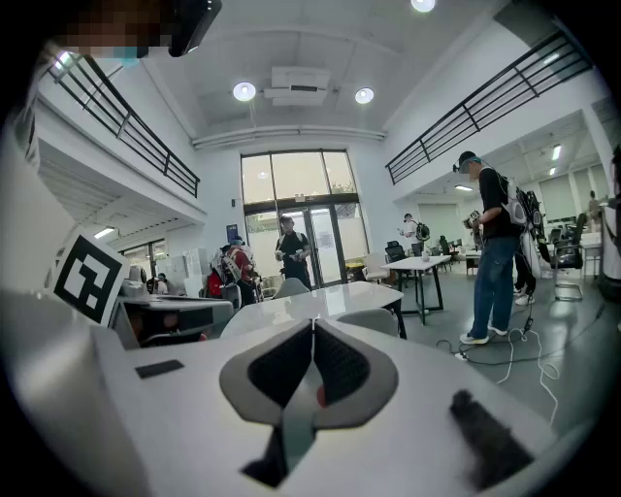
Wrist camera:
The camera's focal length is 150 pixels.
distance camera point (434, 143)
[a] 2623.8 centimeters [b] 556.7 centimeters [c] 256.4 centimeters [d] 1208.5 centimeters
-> c
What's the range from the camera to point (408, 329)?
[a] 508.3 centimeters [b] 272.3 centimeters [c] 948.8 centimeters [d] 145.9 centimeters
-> d
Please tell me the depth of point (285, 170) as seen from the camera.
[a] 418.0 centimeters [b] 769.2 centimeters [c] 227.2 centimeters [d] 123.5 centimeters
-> a
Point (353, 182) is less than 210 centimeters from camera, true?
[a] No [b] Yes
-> a
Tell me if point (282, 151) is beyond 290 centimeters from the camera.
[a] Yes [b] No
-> a
